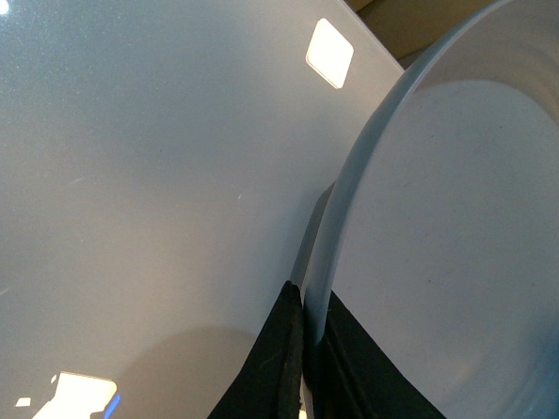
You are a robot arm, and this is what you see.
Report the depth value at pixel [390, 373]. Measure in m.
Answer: Relative to the camera, pixel [390, 373] sits at a depth of 0.069 metres.
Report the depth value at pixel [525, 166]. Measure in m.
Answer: Relative to the camera, pixel [525, 166] sits at a depth of 0.159 metres.
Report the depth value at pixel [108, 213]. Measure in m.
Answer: Relative to the camera, pixel [108, 213] sits at a depth of 0.319 metres.
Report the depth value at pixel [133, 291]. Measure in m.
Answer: Relative to the camera, pixel [133, 291] sits at a depth of 0.325 metres.
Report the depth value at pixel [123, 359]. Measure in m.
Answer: Relative to the camera, pixel [123, 359] sits at a depth of 0.315 metres.
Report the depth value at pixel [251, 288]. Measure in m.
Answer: Relative to the camera, pixel [251, 288] sits at a depth of 0.399 metres.
